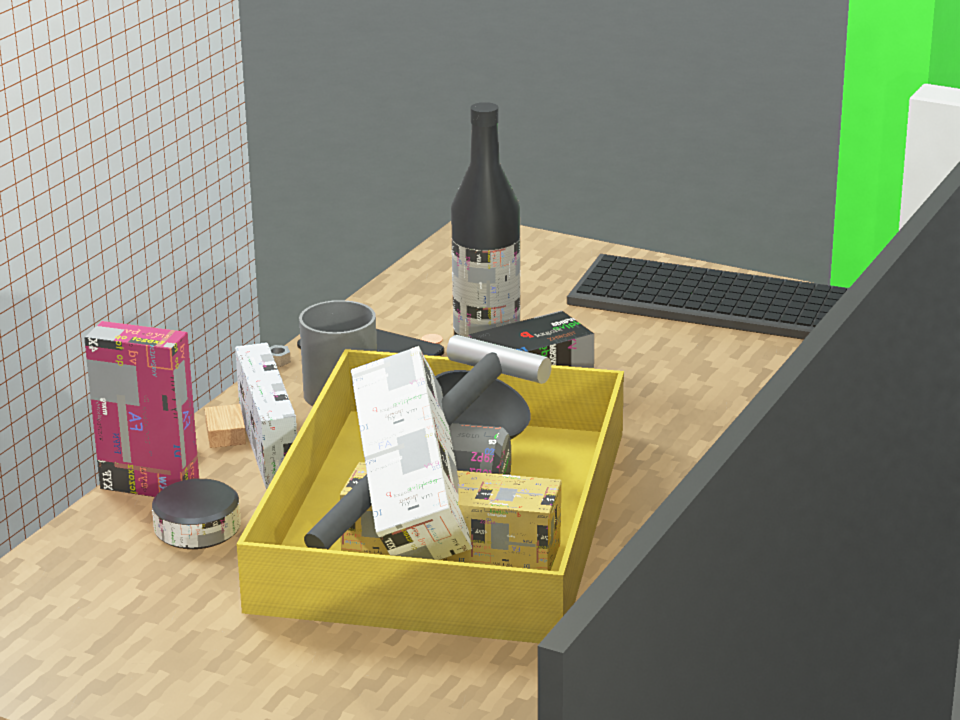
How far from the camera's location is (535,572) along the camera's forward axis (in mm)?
1928

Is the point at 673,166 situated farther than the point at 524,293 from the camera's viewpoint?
Yes

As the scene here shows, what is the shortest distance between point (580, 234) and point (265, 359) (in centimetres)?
271.6

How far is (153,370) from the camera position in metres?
2.131

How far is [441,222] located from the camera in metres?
5.029

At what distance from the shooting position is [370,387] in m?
2.100

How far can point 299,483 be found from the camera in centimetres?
216.1

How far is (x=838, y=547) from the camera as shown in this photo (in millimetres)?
2139

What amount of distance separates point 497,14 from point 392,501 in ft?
14.921

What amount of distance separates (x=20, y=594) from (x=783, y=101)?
397.6 cm

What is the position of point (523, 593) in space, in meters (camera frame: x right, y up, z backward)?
(0.039, -0.208, -1.940)

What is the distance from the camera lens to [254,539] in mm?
2016

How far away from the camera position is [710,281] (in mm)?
2606

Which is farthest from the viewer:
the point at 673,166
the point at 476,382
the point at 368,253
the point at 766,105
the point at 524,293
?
the point at 766,105

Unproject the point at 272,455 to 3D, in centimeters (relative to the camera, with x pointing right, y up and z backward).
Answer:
(-20.9, -9.6, -219.7)

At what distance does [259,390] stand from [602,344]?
45.4 cm

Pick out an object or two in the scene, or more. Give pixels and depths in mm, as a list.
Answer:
- bottle (485, 235): 2361 mm
- nut (280, 355): 2451 mm

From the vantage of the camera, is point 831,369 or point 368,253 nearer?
point 831,369
